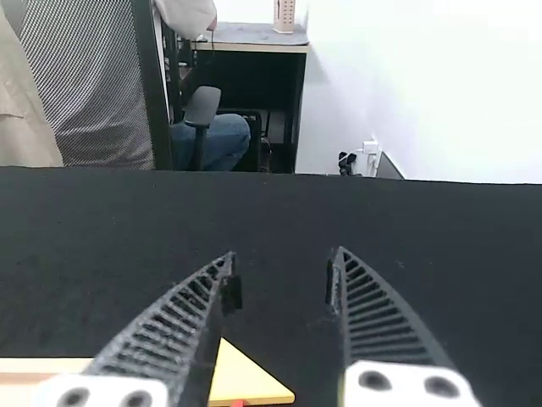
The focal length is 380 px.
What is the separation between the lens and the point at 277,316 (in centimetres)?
27.1

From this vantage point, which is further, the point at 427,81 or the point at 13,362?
the point at 427,81

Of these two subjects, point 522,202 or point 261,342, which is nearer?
point 261,342

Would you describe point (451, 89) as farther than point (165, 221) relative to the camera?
Yes

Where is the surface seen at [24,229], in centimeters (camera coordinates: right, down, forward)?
(-21.8, 2.8, 34.8)

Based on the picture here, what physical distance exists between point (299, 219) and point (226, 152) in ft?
3.070

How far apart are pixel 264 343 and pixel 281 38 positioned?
2.083 m

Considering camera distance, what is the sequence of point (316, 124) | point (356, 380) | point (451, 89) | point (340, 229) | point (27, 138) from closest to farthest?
point (356, 380)
point (340, 229)
point (27, 138)
point (451, 89)
point (316, 124)

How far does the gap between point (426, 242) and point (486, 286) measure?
60mm

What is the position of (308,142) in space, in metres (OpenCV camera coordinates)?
(0.250, -0.326, 2.255)

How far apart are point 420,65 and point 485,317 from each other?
1.158 meters

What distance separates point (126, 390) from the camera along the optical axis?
74 mm

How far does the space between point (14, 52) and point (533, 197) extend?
30.54 inches

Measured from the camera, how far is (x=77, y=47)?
0.797 m

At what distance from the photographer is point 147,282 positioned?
296 millimetres

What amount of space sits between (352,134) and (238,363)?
1675mm

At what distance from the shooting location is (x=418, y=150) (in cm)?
129.6

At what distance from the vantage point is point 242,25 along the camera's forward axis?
7.773ft

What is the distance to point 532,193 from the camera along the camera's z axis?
430 millimetres

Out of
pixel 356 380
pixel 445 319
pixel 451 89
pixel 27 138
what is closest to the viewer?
pixel 356 380

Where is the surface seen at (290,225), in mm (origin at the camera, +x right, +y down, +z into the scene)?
(24, 26, 364)

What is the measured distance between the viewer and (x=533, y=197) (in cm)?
42.5

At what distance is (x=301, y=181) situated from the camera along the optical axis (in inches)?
17.17
